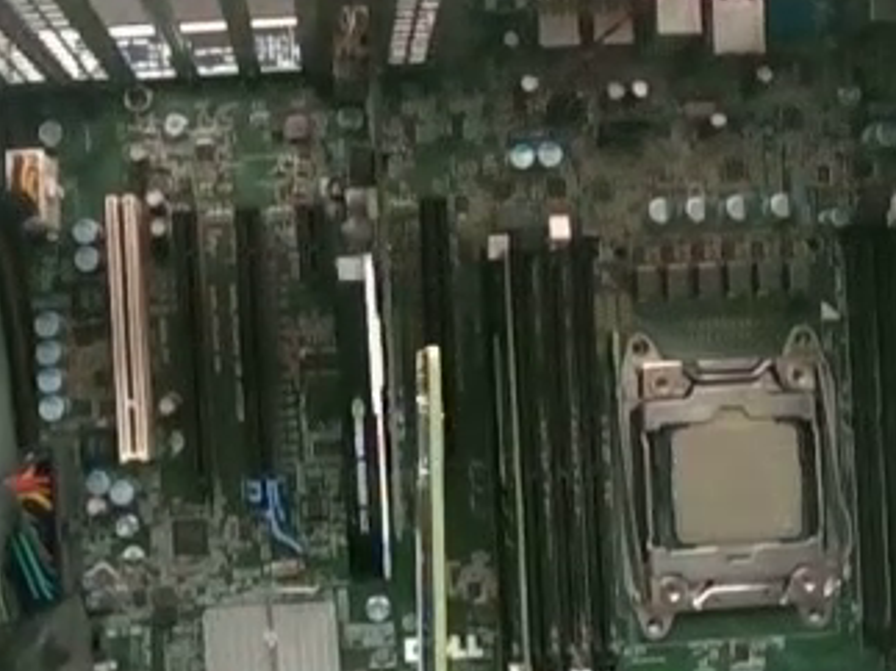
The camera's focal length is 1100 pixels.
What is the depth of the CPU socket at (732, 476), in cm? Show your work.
Real span ≈ 8.4 cm
Endpoints: (723, 360), (744, 609)
Span in pixels = √((744 − 723)² + (609 − 360)²) = 250 px
Depth = focal length × real span ÷ span in pixels = 1100 × 8.4 ÷ 250 = 37.0 cm
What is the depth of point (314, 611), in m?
0.363
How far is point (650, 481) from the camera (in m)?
0.367
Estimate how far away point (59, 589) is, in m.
0.341
